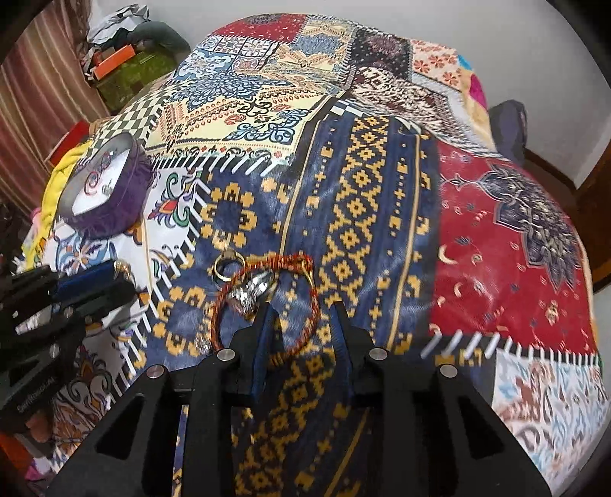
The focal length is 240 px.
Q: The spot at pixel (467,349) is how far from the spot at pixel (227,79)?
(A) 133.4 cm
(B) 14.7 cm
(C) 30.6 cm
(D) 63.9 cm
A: C
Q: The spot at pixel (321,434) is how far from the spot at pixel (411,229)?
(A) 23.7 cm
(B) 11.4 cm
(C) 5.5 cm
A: B
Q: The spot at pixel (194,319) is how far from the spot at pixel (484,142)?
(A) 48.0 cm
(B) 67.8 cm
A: A
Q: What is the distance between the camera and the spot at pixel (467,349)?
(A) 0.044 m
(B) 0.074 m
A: B
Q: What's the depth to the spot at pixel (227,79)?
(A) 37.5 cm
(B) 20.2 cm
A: B
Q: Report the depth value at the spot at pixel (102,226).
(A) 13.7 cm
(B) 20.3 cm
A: A
